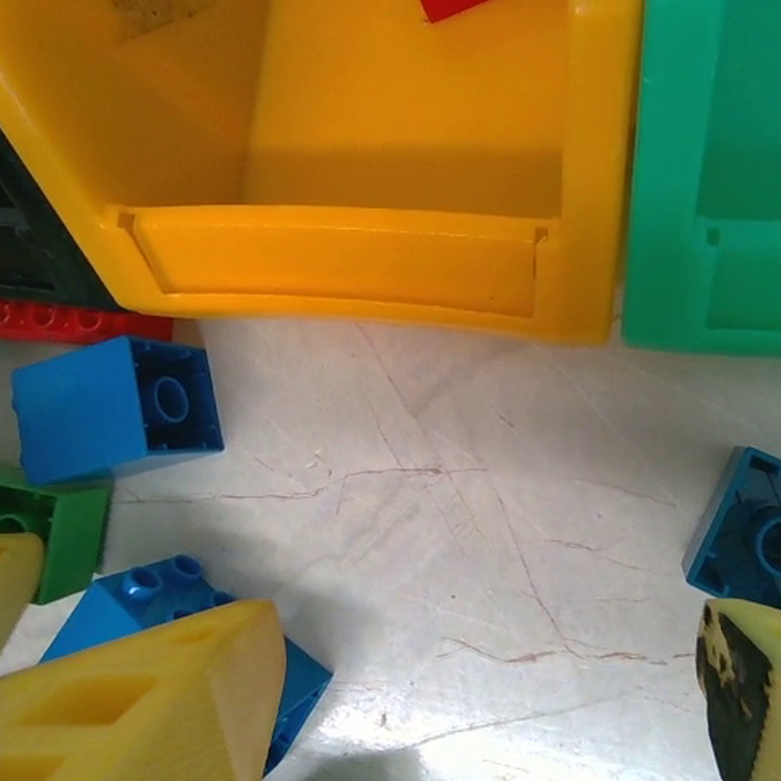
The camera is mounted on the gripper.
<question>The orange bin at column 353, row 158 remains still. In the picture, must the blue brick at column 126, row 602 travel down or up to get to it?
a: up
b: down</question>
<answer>a</answer>
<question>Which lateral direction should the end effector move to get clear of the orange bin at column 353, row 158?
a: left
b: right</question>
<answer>b</answer>
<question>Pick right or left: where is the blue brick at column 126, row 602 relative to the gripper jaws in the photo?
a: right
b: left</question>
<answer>b</answer>
